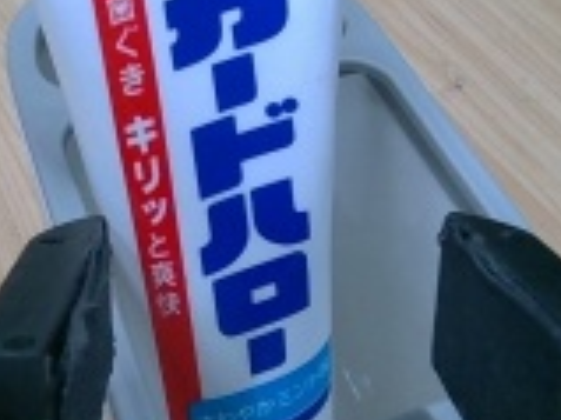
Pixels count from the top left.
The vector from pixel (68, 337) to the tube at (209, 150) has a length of 4.8 centimetres.
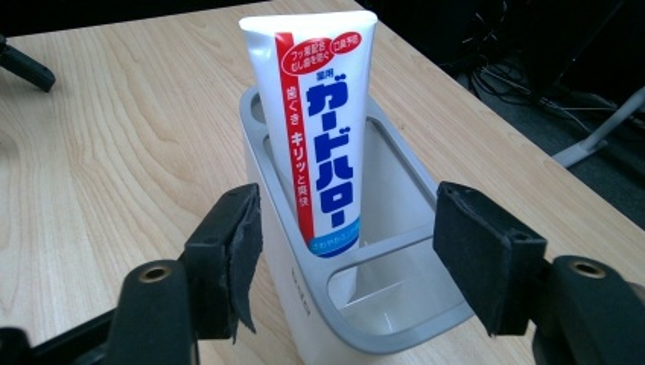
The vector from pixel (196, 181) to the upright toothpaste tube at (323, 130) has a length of 17.5 centimetres.
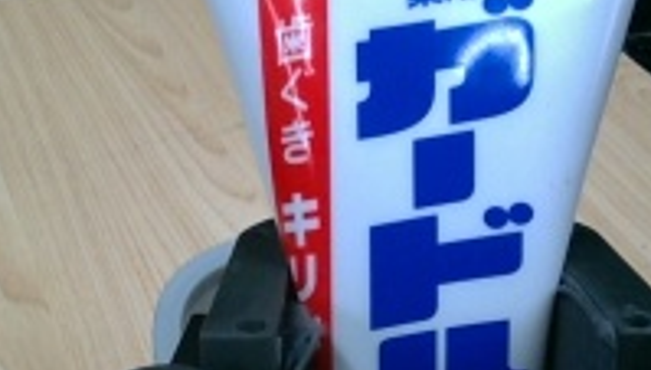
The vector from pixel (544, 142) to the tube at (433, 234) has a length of 1.5 centimetres.
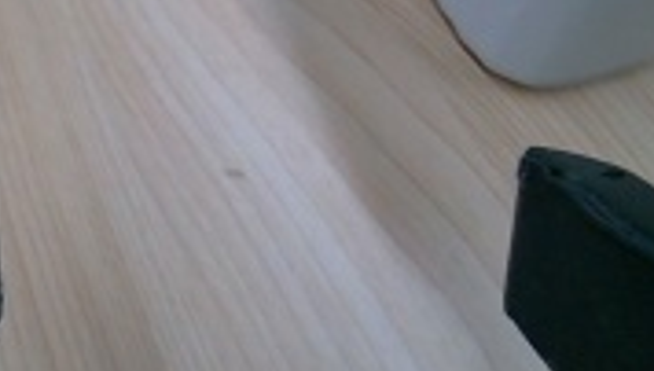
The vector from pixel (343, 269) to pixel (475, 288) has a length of 3.2 centimetres.
